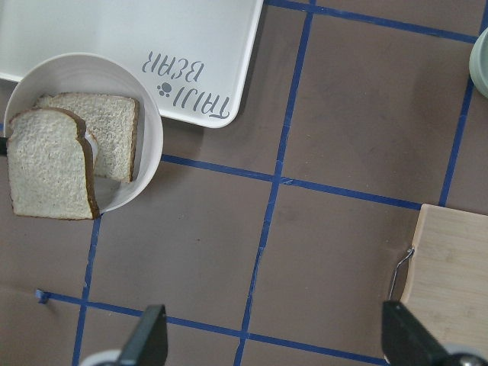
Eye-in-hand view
Prompt: How far does the bread located at <49, 159> sit to either side of the jaws?
Response: It comes to 0.237 m to the left.

Prompt: Measure how far the bread located at <49, 159> sits above or below the gripper's centerline in the wrist view.
Response: Just 0.062 m up.

Prompt: How far forward until the jaws are level with the bread located at <49, 159>?
Response: Something like 0.251 m.

